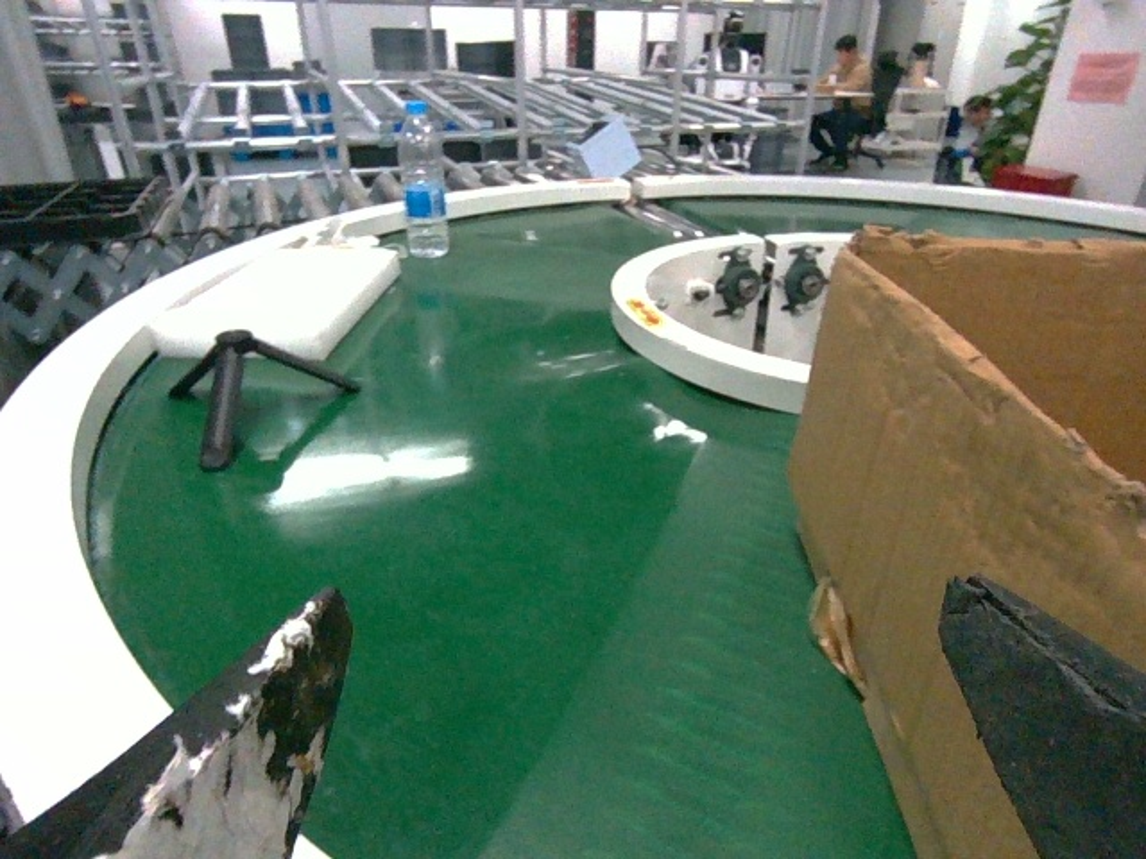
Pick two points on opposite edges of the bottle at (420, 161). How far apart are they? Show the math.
Actual size ≈ 21.6 cm
Opposite edges: (414, 100), (430, 257)
Size in the image = √((430 - 414)² + (257 - 100)²) = 158 px
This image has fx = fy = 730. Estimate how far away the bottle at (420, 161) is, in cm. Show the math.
Depth = focal length × actual size / size in the image = 730 × 21.6 / 158 = 99.8 cm
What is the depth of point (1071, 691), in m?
0.078
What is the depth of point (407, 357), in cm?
76.5
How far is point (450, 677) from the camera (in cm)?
38.1
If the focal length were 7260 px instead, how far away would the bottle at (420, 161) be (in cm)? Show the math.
Depth = focal length × actual size / size in the image = 7260 × 21.6 / 158 = 992.5 cm
